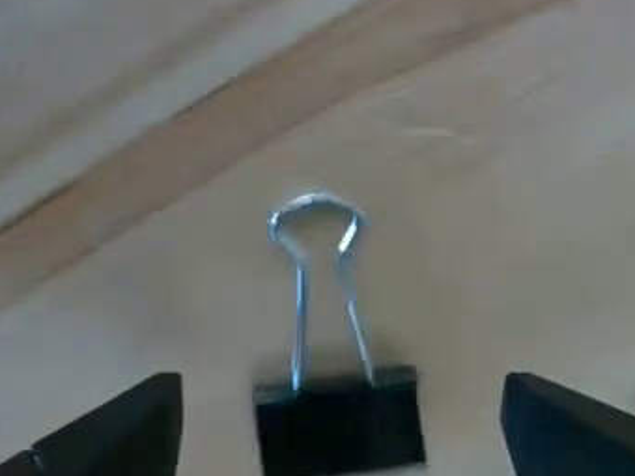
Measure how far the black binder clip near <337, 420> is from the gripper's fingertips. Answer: 2.8 centimetres
